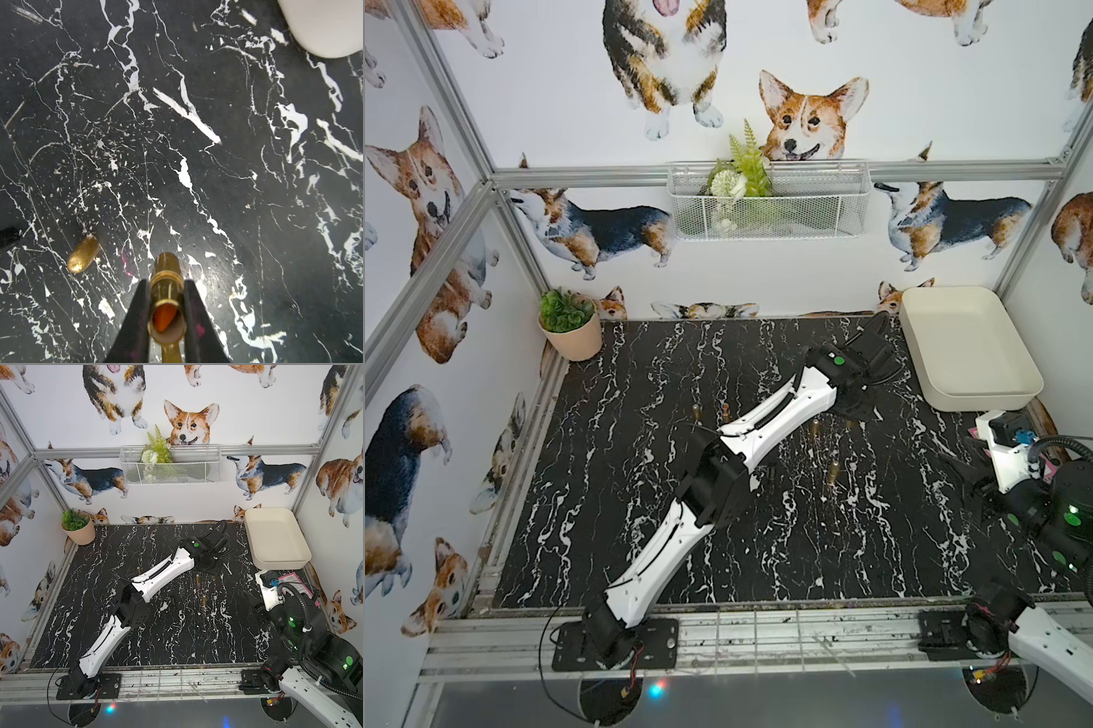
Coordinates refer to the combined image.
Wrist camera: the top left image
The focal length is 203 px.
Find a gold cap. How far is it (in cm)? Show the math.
Location: (85, 259)
Edge pixels: (74, 248), (92, 261)
Apparent size = sqrt((92 - 74)^2 + (261 - 248)^2) = 22 px
Physical size ≈ 1.7 cm
Distance from the camera = focal length * physical size / apparent size = 203 * 1.7 / 22 = 15.7 cm
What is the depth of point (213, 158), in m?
0.20
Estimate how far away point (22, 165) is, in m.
0.18
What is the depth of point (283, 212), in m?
0.21
